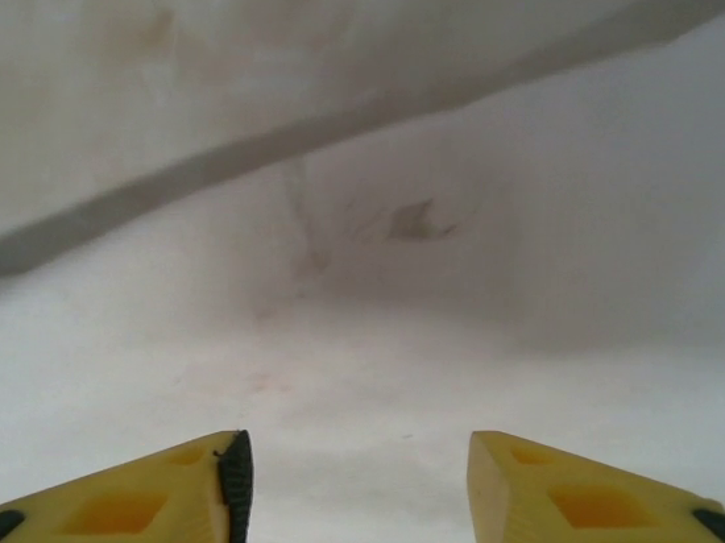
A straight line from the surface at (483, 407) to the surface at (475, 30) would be 9.0 cm long.
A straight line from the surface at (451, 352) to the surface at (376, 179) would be 4.6 cm long.
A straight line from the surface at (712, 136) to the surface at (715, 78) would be 1.2 cm long.
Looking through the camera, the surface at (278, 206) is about 13.0 cm away.
